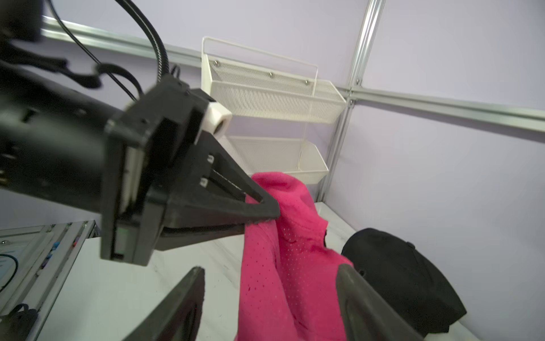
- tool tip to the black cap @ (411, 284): 37.6 cm
